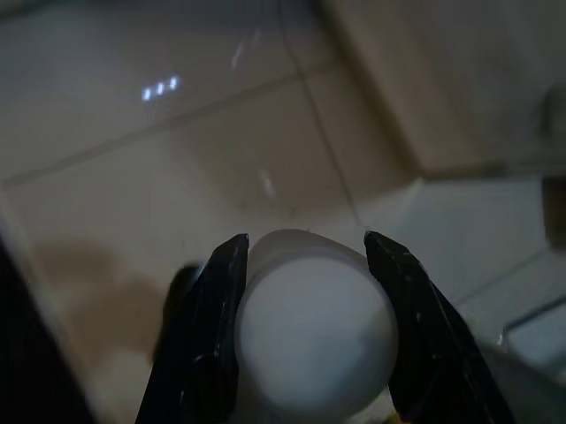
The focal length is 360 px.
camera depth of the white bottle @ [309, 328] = 76 mm.
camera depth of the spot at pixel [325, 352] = 75 mm.
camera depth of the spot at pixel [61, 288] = 573 mm.
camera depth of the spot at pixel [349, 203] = 725 mm.
